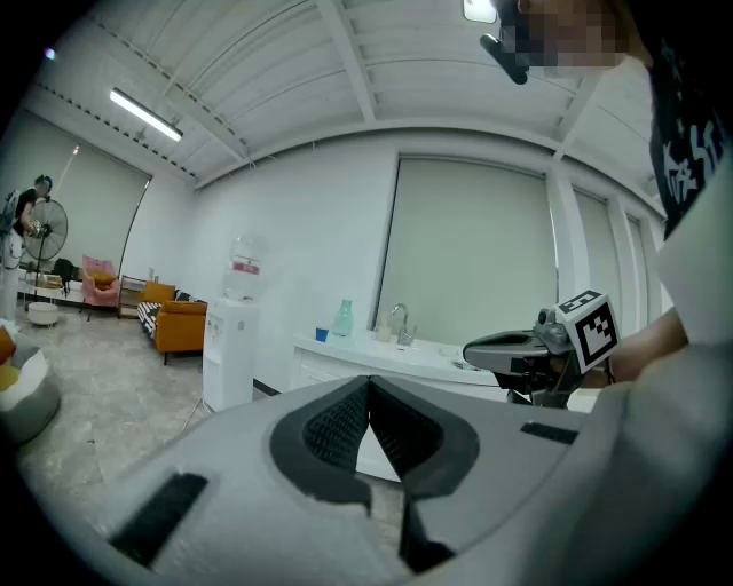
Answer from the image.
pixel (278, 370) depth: 4.4 feet
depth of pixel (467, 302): 4.0 feet
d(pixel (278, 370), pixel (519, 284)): 7.1 feet
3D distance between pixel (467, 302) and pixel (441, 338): 1.1 feet
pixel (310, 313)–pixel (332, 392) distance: 4.4 feet
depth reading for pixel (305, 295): 4.5 feet
